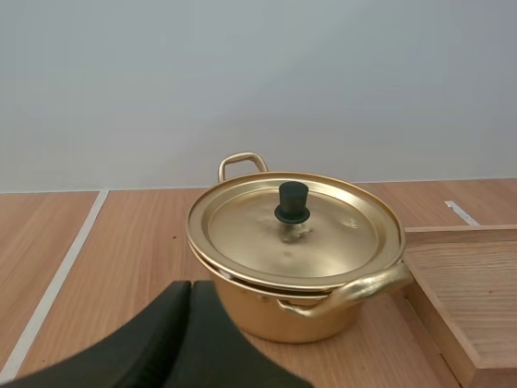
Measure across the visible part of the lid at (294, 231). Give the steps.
Physical span ≈ 16.5 cm
Opposite edges: (190, 211), (401, 252)
Apparent span = √((401 − 190)² + (252 − 211)²) = 215 px
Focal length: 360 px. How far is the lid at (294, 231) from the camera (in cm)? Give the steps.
Distance = focal length × physical span / apparent span = 360 × 16.5 / 215 = 27.6 cm
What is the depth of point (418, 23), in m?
0.402
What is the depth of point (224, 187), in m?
0.341
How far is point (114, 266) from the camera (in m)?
0.357
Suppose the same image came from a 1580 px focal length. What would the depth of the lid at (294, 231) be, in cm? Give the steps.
Distance = focal length × physical span / apparent span = 1580 × 16.5 / 215 = 121.3 cm
